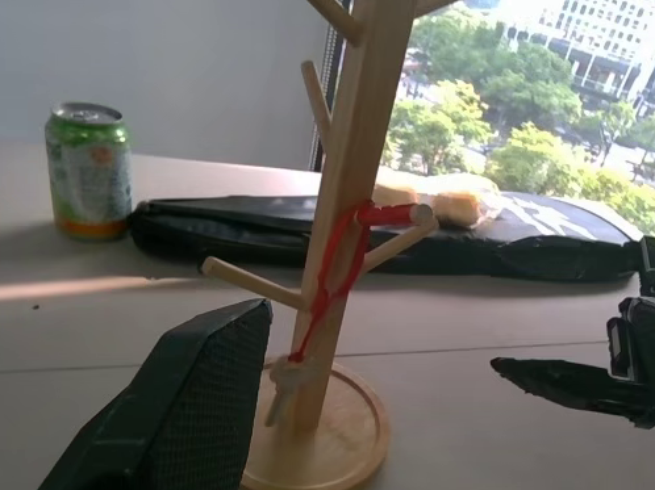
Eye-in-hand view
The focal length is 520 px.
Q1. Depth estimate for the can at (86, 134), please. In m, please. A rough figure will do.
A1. 0.41

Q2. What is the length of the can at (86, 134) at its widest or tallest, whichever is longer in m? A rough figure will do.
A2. 0.11

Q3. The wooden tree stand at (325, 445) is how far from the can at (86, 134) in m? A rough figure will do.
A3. 0.32

